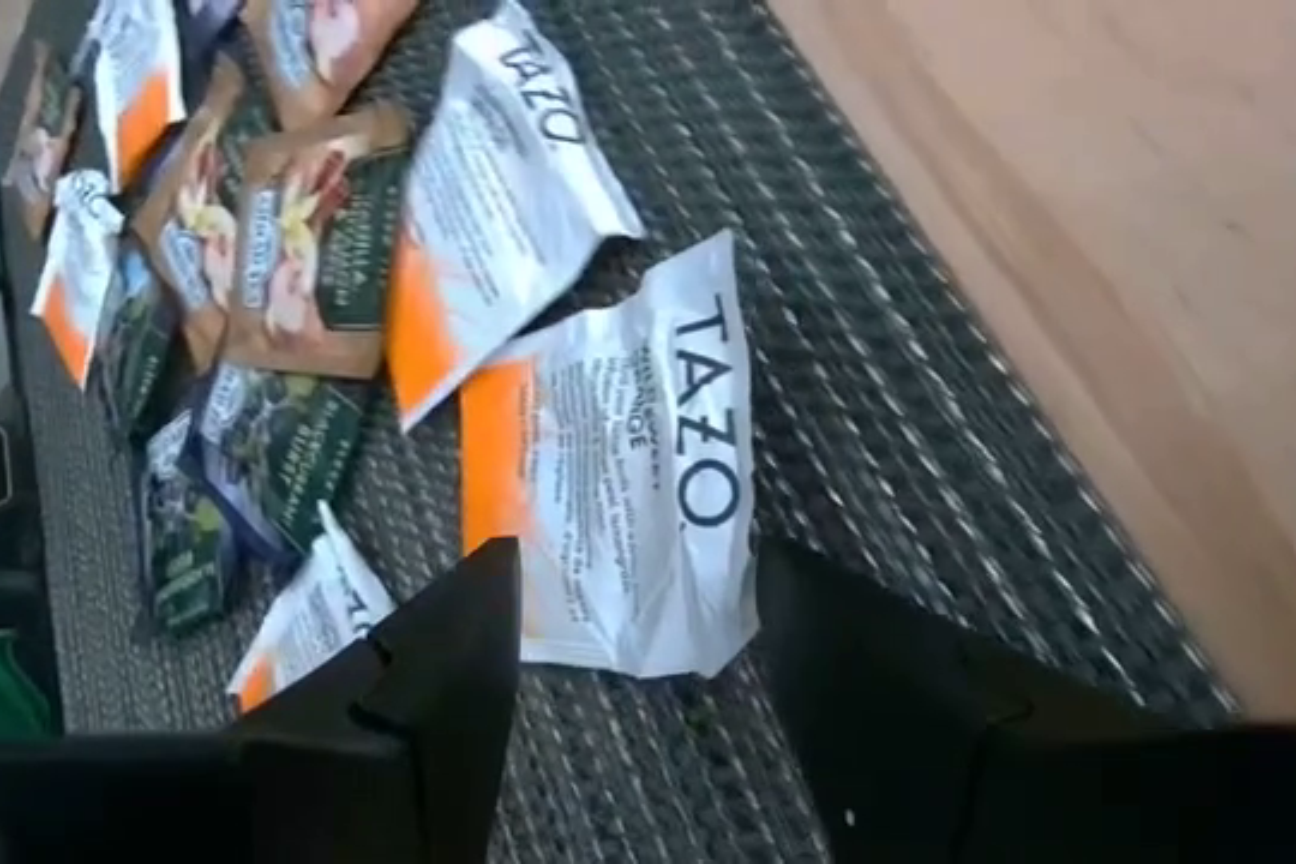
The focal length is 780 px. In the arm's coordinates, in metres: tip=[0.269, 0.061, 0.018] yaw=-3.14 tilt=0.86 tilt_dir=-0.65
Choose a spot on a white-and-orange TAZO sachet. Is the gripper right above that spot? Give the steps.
White-and-orange TAZO sachet: at (622, 502)
Going straight down, the gripper lands at: (731, 561)
Error right in the image: about -0.023 m
Error up in the image: about 0.010 m
Image right, in the arm's axes = (cos(yaw), sin(yaw)) = (cos(-3.14), sin(-3.14)) = (-1.000, -0.002)
Image up, in the arm's axes = (-sin(yaw), cos(yaw)) = (0.002, -1.000)
Move = error right * image right + error up * image up = -0.023 * (-1.000, -0.002) + 0.010 * (0.002, -1.000) = (0.023, -0.010) m
New position = tip + move = (0.269, 0.061) + (0.023, -0.010) = (0.292, 0.051) m
Distance to move = sqrt(0.023^2 + (-0.010)^2) = 0.025 m
Lined up (within 0.02 m)? 0.025 >= 0.02, so no
